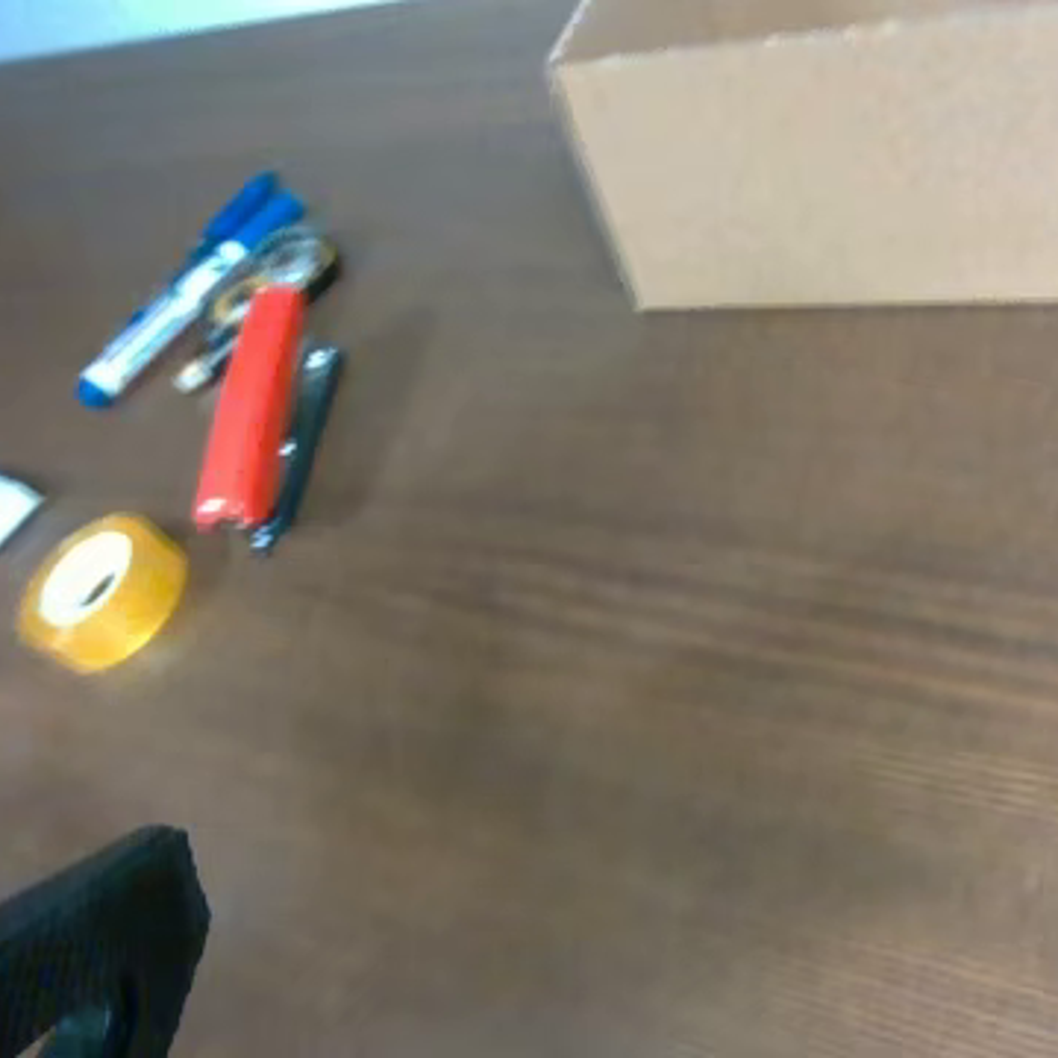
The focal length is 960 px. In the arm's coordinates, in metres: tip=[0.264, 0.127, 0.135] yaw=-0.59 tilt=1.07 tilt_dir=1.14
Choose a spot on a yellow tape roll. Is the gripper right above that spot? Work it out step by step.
Yellow tape roll: at (110, 583)
Where the gripper would land: (840, 1055)
Gap right in the picture ≈ -0.241 m
Gap up in the picture ≈ 0.152 m
Picture right, in the arm's axes = (cos(yaw), sin(yaw)) = (cos(-0.59), sin(-0.59)) = (0.831, -0.556)
Picture up, in the arm's axes = (-sin(yaw), cos(yaw)) = (0.556, 0.831)
Move = gap right × picture right + gap up × picture up = -0.241 × (0.831, -0.556) + 0.152 × (0.556, 0.831) = (-0.116, 0.260) m
New position = tip + move = (0.264, 0.127) + (-0.116, 0.260) = (0.148, 0.387) m
Length of the move = √((-0.116)² + 0.260²) = 0.285 m
Lined up (within 0.02 m)? 0.285 ≥ 0.02, so no
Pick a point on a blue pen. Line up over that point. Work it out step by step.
Blue pen: at (154, 327)
Where the gripper would land: (840, 1055)
Gap right in the picture ≈ -0.283 m
Gap up in the picture ≈ 0.300 m
Picture right, in the arm's axes = (cos(yaw), sin(yaw)) = (cos(-0.59), sin(-0.59)) = (0.831, -0.556)
Picture up, in the arm's axes = (-sin(yaw), cos(yaw)) = (0.556, 0.831)
Move = gap right × picture right + gap up × picture up = -0.283 × (0.831, -0.556) + 0.300 × (0.556, 0.831) = (-0.068, 0.407) m
New position = tip + move = (0.264, 0.127) + (-0.068, 0.407) = (0.196, 0.534) m
Length of the move = √((-0.068)² + 0.407²) = 0.413 m
Lined up before moving (within 0.02 m)? 0.413 ≥ 0.02, so no
